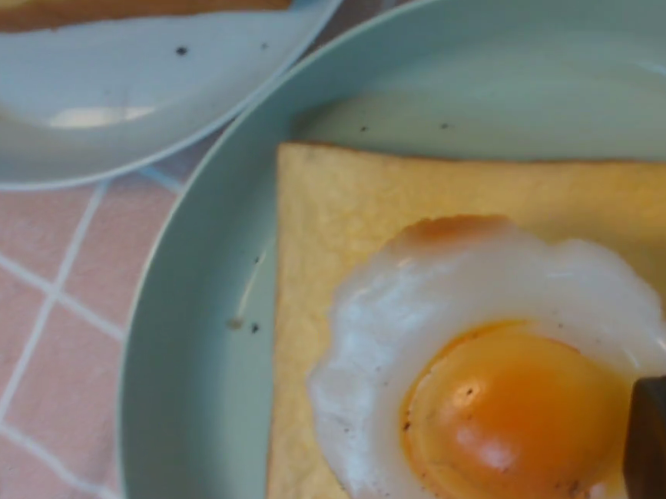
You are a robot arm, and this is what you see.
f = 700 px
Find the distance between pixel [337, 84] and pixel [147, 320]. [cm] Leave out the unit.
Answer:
7.3
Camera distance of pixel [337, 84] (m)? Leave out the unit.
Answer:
0.174
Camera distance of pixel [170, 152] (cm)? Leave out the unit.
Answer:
17.8
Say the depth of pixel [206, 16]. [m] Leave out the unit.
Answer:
0.192
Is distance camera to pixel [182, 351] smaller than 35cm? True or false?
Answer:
true
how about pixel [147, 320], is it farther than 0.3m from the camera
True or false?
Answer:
false
